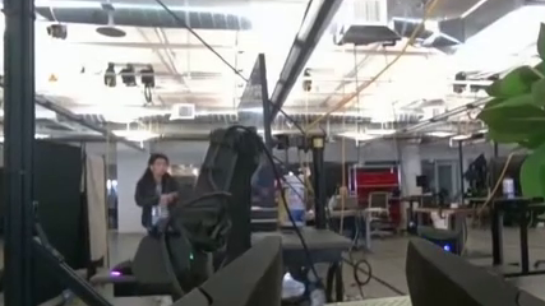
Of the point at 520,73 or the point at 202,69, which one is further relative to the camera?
the point at 202,69

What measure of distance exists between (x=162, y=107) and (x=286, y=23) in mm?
1930

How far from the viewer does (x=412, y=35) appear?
3835 mm

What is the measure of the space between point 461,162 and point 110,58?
4150mm

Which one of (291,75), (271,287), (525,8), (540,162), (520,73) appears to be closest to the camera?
(271,287)

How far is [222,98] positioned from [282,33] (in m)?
1.295

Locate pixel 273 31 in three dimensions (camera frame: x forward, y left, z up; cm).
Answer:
(391.3, -2.2, 111.5)

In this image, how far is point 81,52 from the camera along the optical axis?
4.745 m

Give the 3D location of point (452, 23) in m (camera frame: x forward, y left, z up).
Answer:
(3.953, -1.741, 1.250)

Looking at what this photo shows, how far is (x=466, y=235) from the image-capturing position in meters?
4.549

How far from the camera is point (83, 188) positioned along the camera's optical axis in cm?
413.9

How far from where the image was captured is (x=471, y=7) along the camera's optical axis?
3810mm

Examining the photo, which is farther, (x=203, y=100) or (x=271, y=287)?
(x=203, y=100)

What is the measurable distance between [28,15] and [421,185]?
467.5cm

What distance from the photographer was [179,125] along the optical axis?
4995 mm

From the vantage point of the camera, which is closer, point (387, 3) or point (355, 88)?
point (387, 3)

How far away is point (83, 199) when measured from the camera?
13.465ft

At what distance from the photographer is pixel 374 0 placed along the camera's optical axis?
361.6 centimetres

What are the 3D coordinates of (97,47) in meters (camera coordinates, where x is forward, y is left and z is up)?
(4.715, 1.871, 1.126)

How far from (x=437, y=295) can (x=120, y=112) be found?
5155 millimetres

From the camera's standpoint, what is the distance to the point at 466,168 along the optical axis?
15.187 feet

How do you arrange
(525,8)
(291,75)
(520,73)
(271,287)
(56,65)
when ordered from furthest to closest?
(56,65)
(291,75)
(525,8)
(520,73)
(271,287)

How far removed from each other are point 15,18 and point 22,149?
0.214 m
